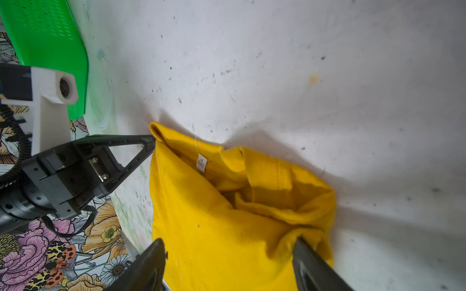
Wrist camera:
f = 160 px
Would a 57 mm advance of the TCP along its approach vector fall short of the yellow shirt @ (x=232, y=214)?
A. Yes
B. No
B

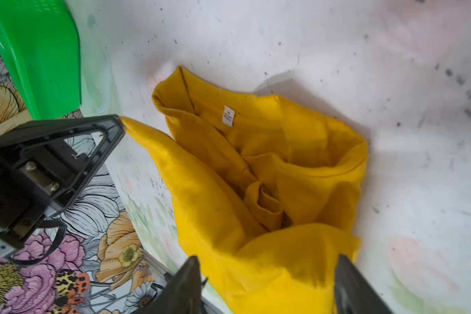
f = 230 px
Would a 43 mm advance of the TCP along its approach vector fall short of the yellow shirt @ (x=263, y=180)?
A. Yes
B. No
A

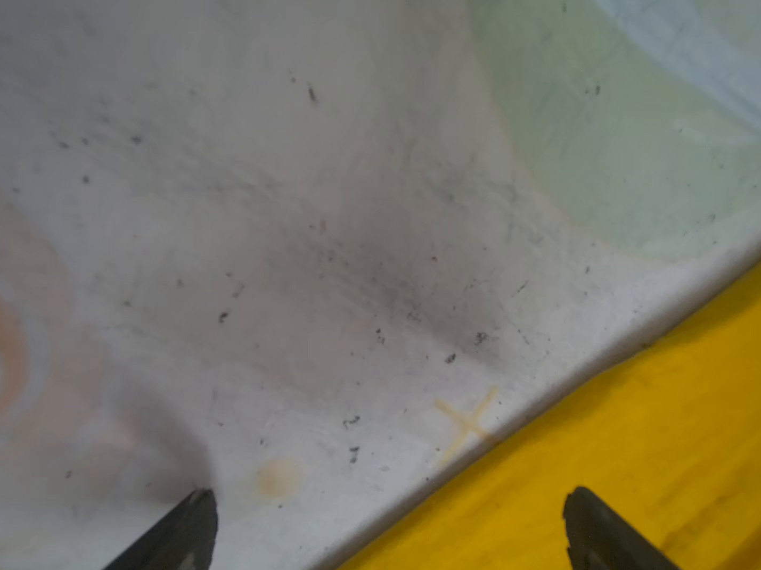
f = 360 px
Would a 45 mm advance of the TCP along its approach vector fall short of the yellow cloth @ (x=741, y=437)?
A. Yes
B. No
A

